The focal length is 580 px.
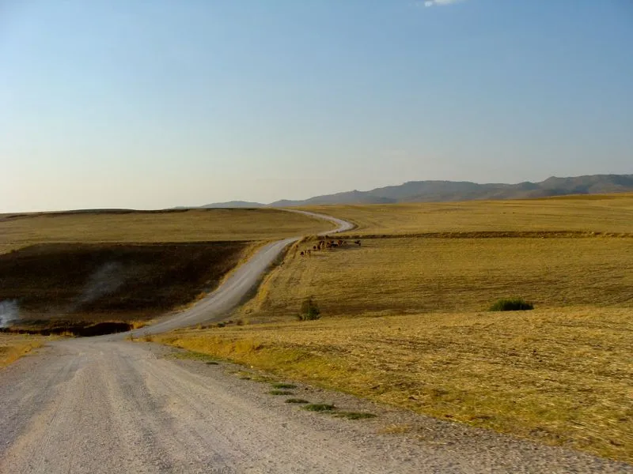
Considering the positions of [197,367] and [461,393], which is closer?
[461,393]

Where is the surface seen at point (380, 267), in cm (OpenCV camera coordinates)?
(530, 251, 4806)

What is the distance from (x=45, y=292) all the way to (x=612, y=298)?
45.6 meters

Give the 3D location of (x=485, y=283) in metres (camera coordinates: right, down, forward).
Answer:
(11.57, 3.17, 40.03)

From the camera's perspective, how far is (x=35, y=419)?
33.1 ft

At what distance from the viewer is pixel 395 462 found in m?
6.73

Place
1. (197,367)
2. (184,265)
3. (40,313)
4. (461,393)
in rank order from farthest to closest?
(184,265) → (40,313) → (197,367) → (461,393)

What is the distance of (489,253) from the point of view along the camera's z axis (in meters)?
51.4

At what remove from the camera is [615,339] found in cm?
1475

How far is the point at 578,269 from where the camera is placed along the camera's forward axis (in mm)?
41156

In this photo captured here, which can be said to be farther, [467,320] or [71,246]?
[71,246]

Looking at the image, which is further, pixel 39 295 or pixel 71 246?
pixel 71 246

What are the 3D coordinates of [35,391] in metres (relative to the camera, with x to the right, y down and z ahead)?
(-6.36, 3.50, 13.20)

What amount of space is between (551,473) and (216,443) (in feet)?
13.7

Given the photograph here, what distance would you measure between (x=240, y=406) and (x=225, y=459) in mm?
2942

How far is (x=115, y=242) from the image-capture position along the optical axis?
6875 cm

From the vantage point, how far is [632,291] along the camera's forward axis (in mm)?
34656

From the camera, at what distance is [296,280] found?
4716 cm

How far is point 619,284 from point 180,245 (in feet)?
151

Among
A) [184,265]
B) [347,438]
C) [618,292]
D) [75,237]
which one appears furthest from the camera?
[75,237]

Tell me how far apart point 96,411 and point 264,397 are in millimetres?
3007

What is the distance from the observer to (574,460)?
6.66m

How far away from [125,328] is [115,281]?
13335mm
